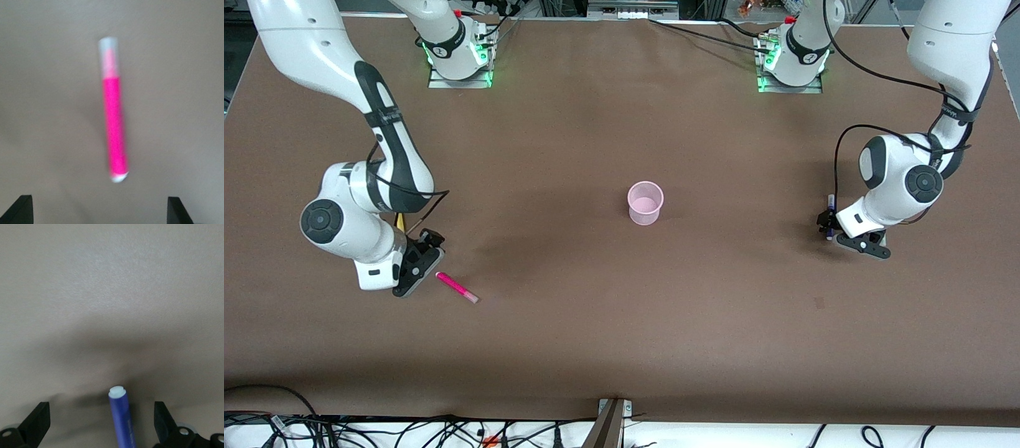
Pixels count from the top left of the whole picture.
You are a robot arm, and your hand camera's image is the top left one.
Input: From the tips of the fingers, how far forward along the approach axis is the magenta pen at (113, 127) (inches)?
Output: 2.1
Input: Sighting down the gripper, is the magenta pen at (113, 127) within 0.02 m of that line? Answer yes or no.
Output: no
